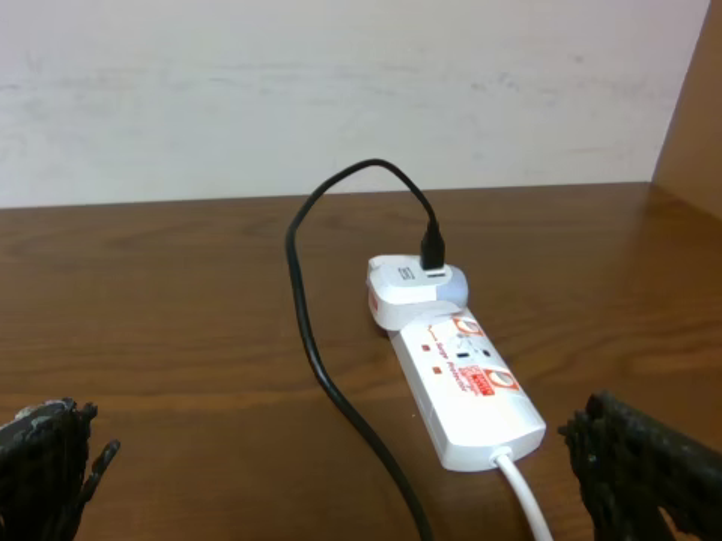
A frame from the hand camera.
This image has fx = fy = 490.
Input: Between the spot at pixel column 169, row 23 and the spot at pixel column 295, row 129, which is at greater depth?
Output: the spot at pixel column 295, row 129
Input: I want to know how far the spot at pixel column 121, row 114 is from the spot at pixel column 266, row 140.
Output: 162 millimetres
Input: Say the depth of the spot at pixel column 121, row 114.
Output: 514 millimetres
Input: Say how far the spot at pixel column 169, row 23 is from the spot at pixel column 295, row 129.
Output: 171 millimetres
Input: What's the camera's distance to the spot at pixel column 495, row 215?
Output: 582 millimetres
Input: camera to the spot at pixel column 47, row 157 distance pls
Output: 518 millimetres
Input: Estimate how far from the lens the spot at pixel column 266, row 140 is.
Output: 564 millimetres
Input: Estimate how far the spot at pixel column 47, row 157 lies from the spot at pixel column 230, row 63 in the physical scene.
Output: 232 millimetres
